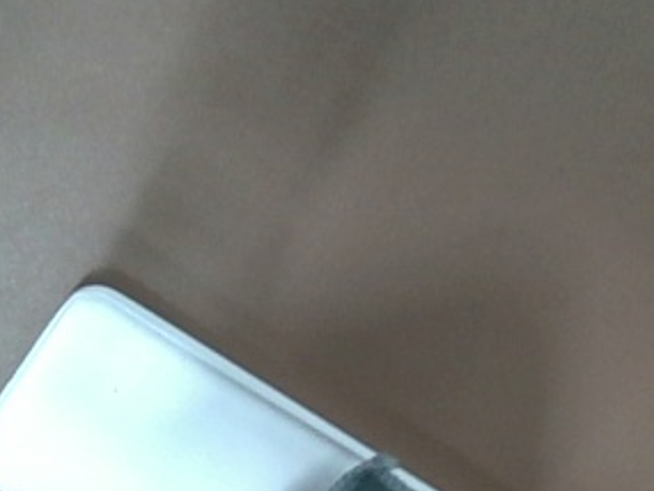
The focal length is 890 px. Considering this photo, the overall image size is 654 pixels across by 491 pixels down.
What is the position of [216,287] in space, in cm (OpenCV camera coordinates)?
(-3.4, 1.4, 28.5)

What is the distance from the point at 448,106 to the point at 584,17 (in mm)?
49

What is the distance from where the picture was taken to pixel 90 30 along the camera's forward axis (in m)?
0.264

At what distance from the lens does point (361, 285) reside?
0.950 ft

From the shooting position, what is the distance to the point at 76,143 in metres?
0.271

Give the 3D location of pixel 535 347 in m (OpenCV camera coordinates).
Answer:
(0.072, 0.035, 0.301)

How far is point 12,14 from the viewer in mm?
261

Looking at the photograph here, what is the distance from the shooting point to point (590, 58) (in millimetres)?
279

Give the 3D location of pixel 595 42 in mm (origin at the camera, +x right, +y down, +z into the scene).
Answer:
(83, -63, 278)

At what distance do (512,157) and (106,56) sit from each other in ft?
0.406

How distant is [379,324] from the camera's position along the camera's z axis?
0.293 metres

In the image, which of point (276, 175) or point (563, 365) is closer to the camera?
point (276, 175)

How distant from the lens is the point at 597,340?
0.991 feet

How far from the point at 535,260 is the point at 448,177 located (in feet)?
0.136

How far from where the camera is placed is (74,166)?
27.2 cm

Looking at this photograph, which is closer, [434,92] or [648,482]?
[434,92]

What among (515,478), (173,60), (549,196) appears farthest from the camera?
(515,478)

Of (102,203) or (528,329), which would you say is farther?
(528,329)

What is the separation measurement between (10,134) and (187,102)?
0.164ft

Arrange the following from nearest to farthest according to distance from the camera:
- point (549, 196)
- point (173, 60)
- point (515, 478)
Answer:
point (173, 60)
point (549, 196)
point (515, 478)

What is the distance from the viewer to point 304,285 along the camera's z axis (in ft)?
0.943

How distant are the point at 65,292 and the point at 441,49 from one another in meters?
0.135

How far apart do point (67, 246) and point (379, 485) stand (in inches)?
4.61
